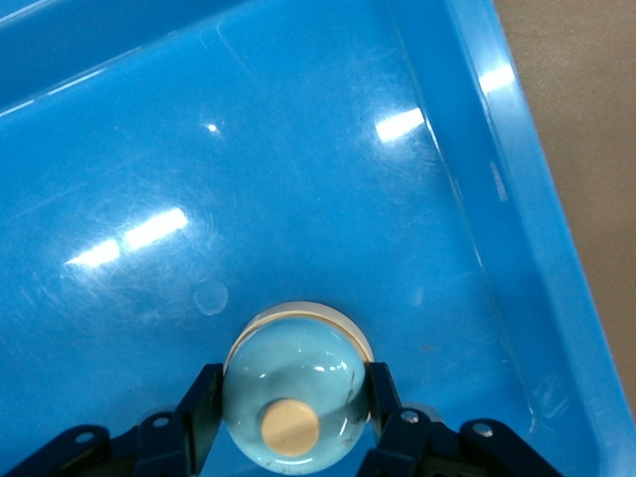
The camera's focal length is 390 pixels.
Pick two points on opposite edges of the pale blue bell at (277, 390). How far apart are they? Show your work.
Actual size ≈ 5.3 cm
Edge pixels: (223, 397), (365, 379)
Size in the image = √((365 - 223)² + (397 - 379)²) = 143 px
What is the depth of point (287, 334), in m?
0.14
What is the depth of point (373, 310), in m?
0.17
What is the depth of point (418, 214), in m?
0.16
